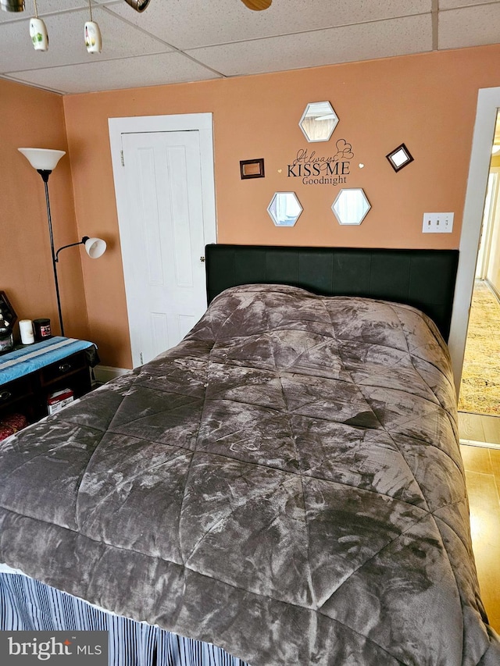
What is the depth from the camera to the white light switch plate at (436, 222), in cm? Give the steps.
Edge pixels: (422, 222), (453, 222)
Real size across the view ≈ 17.7 cm
Apparent size = 453 - 422 = 31 px
Focal length ≈ 450 px
Distance = focal length * real size / apparent size = 450 * 17.7 / 31 = 256.9 cm
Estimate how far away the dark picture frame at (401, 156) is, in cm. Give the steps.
Edge pixels: (390, 165), (409, 151)
Real size across the view ≈ 13.4 cm
Apparent size = sqrt((409 - 390)^2 + (165 - 151)^2) = 24 px
Distance = focal length * real size / apparent size = 450 * 13.4 / 24 = 251.2 cm
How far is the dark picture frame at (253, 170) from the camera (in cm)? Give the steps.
Edge pixels: (240, 169), (264, 169)
Real size across the view ≈ 15.8 cm
Apparent size = 264 - 240 = 24 px
Distance = focal length * real size / apparent size = 450 * 15.8 / 24 = 296.2 cm
